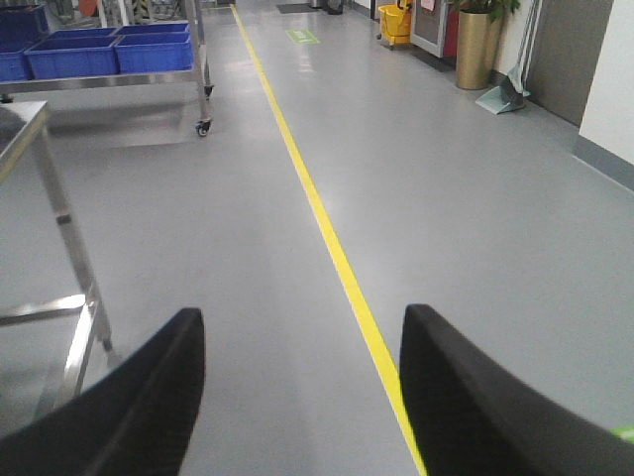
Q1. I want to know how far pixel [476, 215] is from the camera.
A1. 208.9 cm

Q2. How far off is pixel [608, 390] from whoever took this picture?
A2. 131.2 cm

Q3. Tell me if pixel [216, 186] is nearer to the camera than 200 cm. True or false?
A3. false

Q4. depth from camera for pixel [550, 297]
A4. 163.3 cm

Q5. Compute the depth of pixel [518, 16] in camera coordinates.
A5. 325.3 cm

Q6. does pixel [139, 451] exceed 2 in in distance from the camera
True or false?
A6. true

